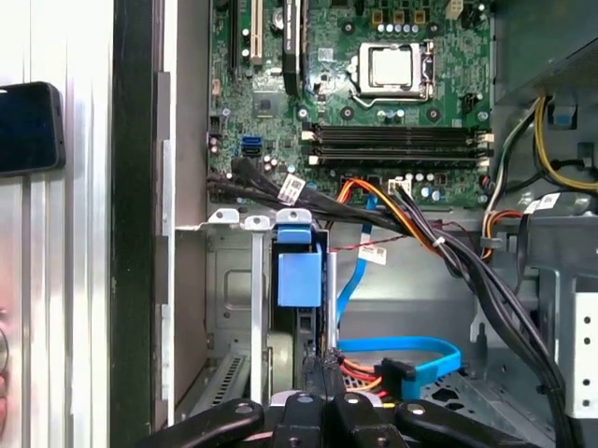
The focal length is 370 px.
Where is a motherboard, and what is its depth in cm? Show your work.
Location: (334, 91)
Endpoints: (210, 104), (491, 104)
Span in the image = 491 − 210 = 281 px
Actual span ≈ 24.4 cm
Distance from the camera = focal length × actual span / span in the image = 370 × 24.4 / 281 = 32.1 cm
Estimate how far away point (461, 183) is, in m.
0.321
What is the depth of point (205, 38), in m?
0.315
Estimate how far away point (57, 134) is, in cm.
32.5
